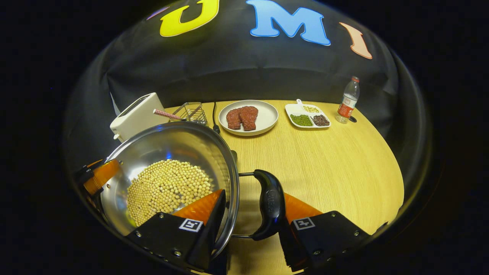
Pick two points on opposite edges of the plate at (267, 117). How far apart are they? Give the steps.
True span ≈ 19.7 cm
Edge pixels: (218, 117), (277, 117)
Span in the image = 277 - 218 = 59 px
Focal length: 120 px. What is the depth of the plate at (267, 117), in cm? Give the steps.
Depth = focal length * true span / span in the image = 120 * 19.7 / 59 = 40.1 cm
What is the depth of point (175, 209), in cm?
13.4
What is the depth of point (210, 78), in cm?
43.8
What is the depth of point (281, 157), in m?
0.29
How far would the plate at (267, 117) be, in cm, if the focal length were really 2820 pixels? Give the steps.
Depth = focal length * true span / span in the image = 2820 * 19.7 / 59 = 941.6 cm
